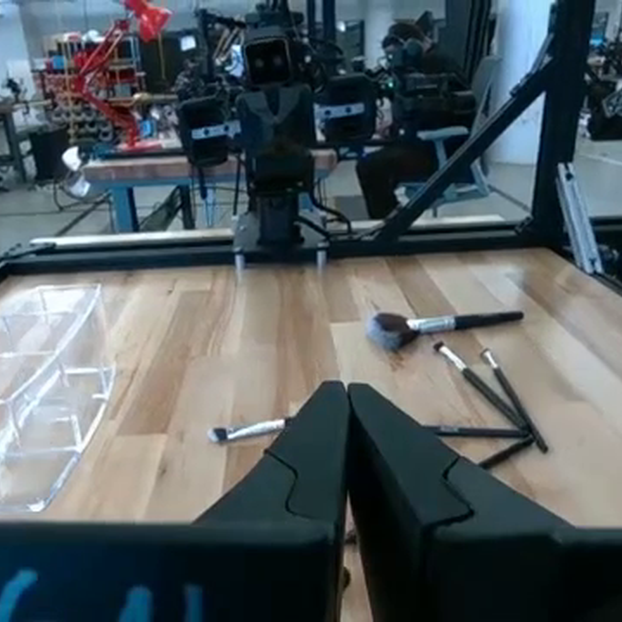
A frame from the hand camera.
Question: In gripper-forward terms, how far away is the silver ferrule @ <434, 325> from the tips in m? Round it.
Answer: 0.40

Question: How far apart sideways are the gripper tips and the silver ferrule @ <434, 325>, and in what direction in m? Round it. Count right as positive.
Answer: +0.11

